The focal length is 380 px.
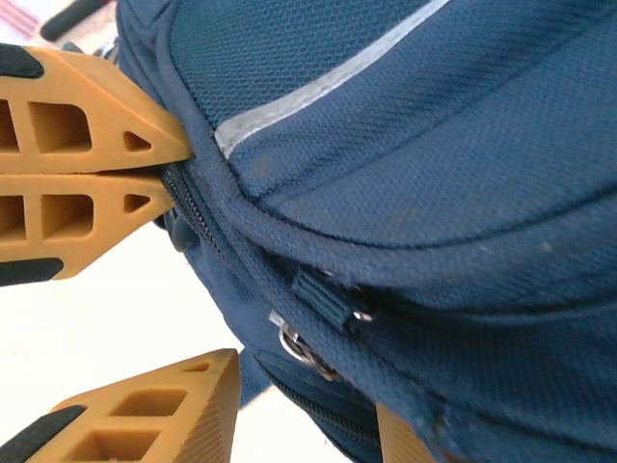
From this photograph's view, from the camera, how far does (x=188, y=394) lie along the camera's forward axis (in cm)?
6.9

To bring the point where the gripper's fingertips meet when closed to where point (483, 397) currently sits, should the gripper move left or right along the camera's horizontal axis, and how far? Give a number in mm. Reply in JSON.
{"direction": "right", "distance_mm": 25}

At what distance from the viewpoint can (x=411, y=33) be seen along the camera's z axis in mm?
65

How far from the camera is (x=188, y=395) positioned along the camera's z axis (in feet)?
0.226

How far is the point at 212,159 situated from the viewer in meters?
0.075

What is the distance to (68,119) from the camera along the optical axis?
8.7cm

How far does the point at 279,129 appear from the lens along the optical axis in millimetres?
70

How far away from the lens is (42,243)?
0.086 m

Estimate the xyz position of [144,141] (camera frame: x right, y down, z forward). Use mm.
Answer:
(-39, -21, 92)

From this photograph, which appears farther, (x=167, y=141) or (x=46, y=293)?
(x=46, y=293)

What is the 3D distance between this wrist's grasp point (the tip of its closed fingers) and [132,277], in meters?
0.201

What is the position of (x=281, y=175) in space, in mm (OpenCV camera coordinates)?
(-4, -9, 66)

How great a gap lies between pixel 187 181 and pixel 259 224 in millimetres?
33

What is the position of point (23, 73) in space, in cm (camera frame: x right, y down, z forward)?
(-5.6, -3.1, 7.5)

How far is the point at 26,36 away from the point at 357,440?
2.324 ft

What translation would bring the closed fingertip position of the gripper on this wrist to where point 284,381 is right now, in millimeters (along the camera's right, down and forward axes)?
(-7, 11, 18)

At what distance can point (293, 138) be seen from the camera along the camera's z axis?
68 millimetres

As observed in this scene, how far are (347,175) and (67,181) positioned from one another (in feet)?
0.209

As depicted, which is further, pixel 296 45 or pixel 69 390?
pixel 69 390

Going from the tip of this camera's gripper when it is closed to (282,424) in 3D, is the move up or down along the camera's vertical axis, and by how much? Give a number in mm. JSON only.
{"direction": "down", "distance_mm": 55}

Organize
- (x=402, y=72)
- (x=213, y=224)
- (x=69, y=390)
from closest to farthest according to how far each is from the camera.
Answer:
1. (x=402, y=72)
2. (x=213, y=224)
3. (x=69, y=390)

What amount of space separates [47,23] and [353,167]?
575 mm

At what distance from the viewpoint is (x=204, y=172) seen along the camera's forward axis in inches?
3.04

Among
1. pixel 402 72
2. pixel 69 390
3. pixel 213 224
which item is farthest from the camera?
pixel 69 390

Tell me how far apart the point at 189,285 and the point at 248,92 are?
17.1 centimetres

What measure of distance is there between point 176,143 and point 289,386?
0.074 meters
